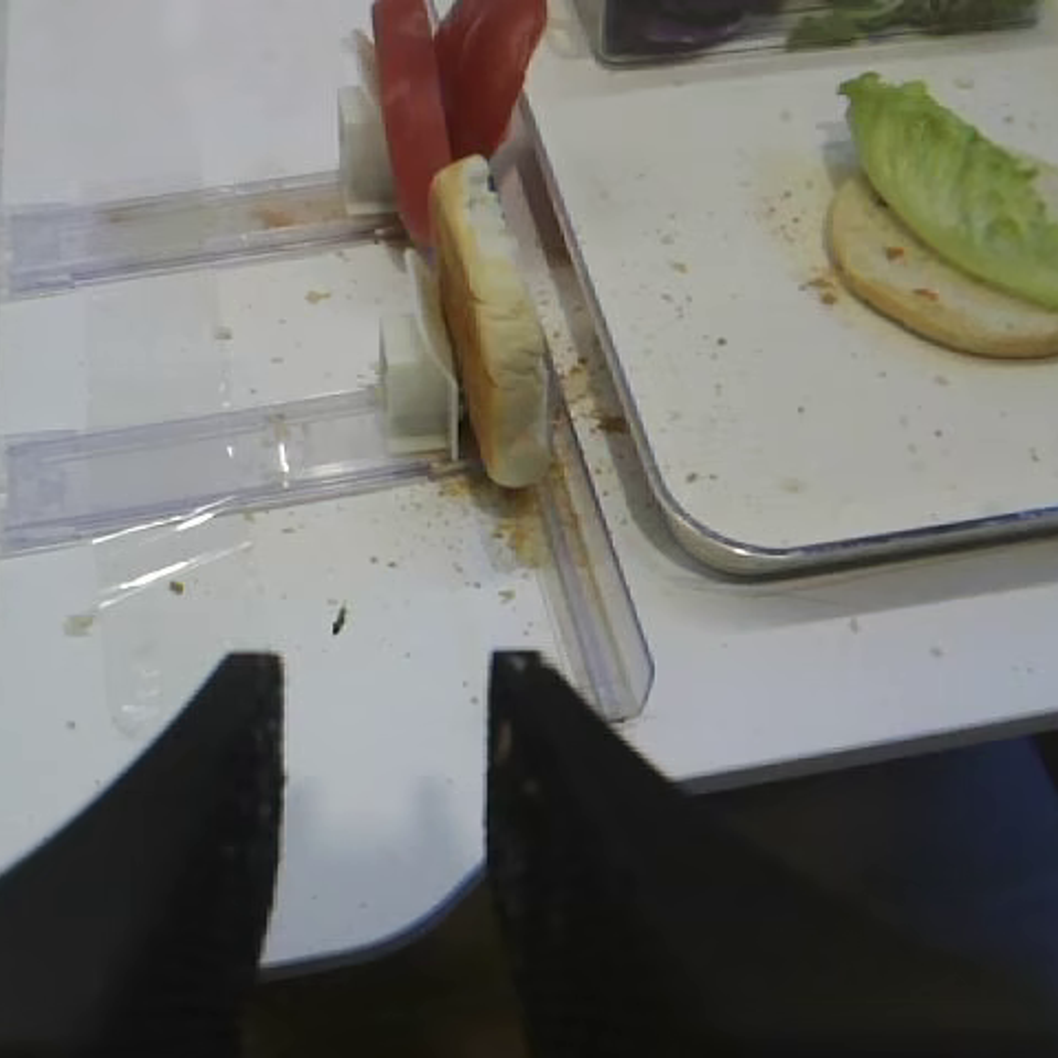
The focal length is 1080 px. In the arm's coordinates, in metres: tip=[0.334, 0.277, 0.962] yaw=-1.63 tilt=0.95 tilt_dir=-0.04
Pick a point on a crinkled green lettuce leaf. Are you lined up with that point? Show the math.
Crinkled green lettuce leaf: at (964, 192)
Going straight down, the gripper lands at: (397, 971)
Error right in the picture ≈ 0.180 m
Error up in the picture ≈ 0.214 m
Picture right, in the arm's axes = (cos(yaw), sin(yaw)) = (cos(-1.63), sin(-1.63)) = (-0.059, -0.998)
Picture up, in the arm's axes = (-sin(yaw), cos(yaw)) = (0.998, -0.059)
Move = error right · picture right + error up · picture up = 0.180 · (-0.059, -0.998) + 0.214 · (0.998, -0.059) = (0.203, -0.192) m
New position = tip + move = (0.334, 0.277) + (0.203, -0.192) = (0.537, 0.085) m
Length of the move = √(0.203² + (-0.192)²) = 0.279 m
Lined up (within 0.02 m)? 0.279 ≥ 0.02, so no
